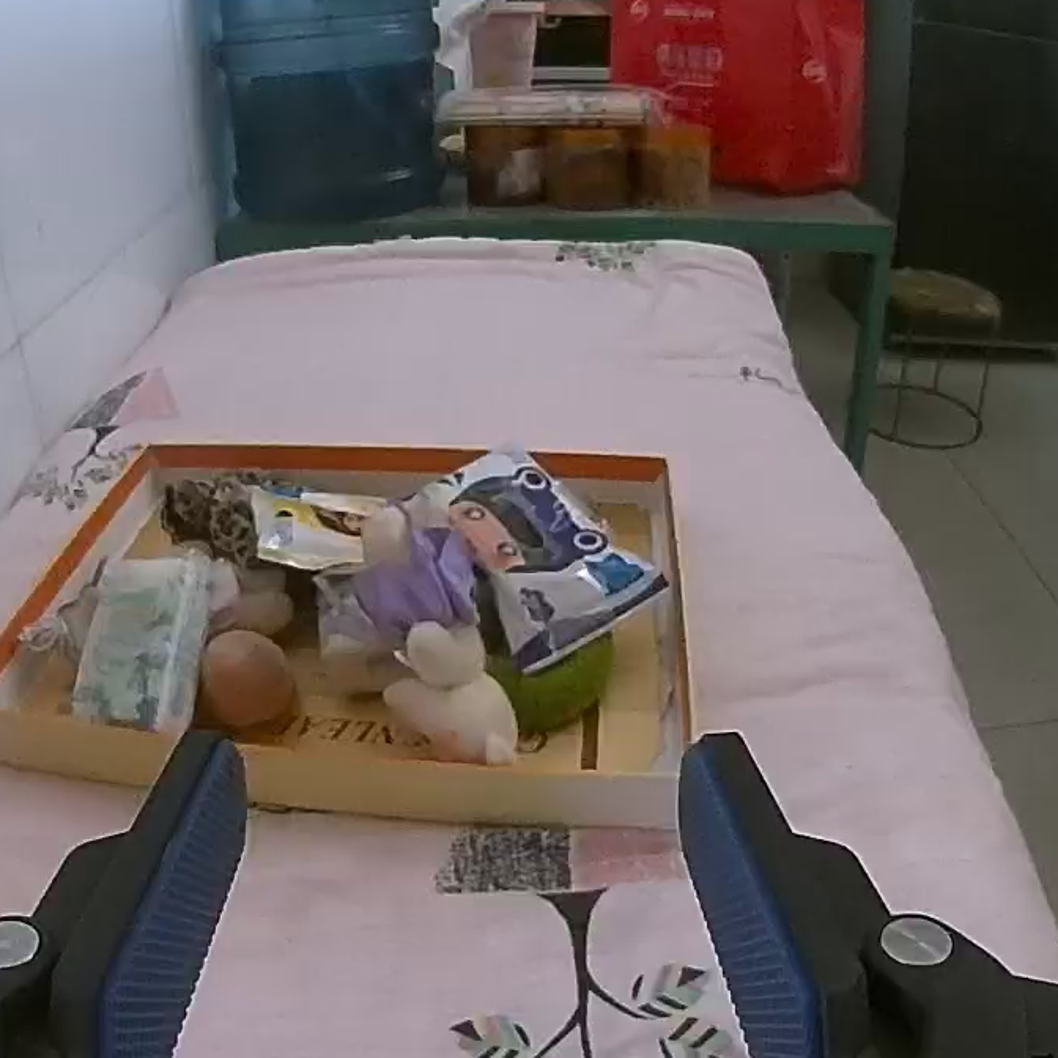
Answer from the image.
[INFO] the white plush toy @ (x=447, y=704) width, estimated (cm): 4.4
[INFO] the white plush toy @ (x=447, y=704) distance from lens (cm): 34.3
